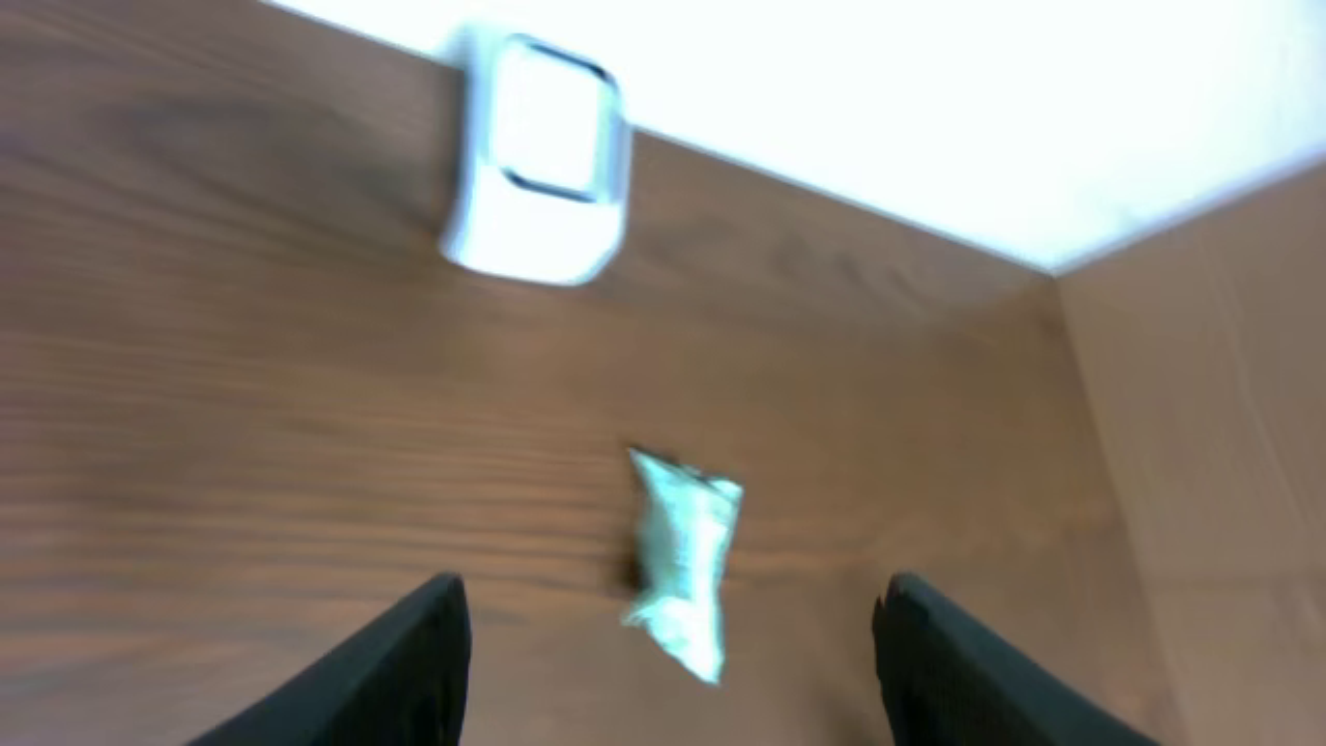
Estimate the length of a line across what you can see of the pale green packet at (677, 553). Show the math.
True span ≈ 11.5 cm
Opposite edges: (666, 652), (687, 466)
Span in the image = sqrt((687 - 666)^2 + (652 - 466)^2) = 187 px
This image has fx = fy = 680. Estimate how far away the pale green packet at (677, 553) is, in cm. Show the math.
Distance = focal length * true span / span in the image = 680 * 11.5 / 187 = 41.8 cm
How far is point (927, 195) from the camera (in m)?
0.705
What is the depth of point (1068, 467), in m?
0.823
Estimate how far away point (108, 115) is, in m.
0.322
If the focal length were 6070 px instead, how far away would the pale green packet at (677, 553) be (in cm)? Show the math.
Distance = focal length * true span / span in the image = 6070 * 11.5 / 187 = 373.3 cm
